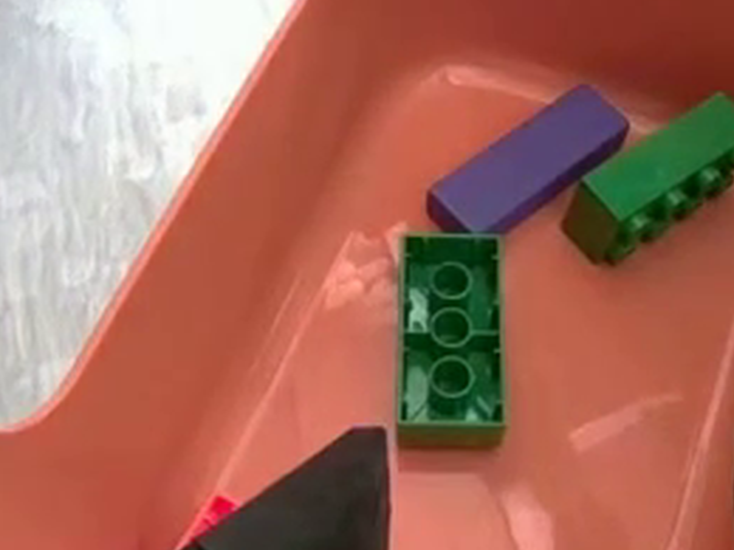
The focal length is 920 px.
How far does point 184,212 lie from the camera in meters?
0.243

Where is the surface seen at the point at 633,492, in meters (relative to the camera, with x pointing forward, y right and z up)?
(0.272, 0.081, -0.066)

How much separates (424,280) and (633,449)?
0.280 ft

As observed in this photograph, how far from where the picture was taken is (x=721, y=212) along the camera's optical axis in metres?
0.320

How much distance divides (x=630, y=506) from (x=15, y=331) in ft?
0.665

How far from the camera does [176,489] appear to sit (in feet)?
0.884

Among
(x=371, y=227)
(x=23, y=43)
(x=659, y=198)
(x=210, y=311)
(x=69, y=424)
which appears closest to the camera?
(x=69, y=424)

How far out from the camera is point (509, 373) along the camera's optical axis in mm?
291

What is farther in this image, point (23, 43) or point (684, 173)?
point (23, 43)

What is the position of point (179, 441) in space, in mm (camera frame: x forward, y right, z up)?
(269, -53, -48)

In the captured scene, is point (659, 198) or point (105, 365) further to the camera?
point (659, 198)

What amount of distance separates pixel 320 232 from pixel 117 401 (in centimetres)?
10.7

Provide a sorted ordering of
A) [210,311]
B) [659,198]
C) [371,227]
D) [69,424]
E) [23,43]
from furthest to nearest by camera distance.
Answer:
[23,43]
[371,227]
[659,198]
[210,311]
[69,424]

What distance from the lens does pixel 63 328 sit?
1.015 ft

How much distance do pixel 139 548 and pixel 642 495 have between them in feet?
0.480

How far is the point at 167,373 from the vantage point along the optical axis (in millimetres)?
252

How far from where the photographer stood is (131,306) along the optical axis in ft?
0.747

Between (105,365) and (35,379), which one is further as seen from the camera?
(35,379)

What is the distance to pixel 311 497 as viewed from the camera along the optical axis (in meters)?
0.086

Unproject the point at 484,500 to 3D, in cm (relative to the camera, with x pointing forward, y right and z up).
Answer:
(27.4, 3.6, -6.8)

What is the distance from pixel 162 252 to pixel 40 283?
0.100m

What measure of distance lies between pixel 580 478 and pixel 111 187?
18.9 cm

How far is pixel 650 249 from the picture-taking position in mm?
314
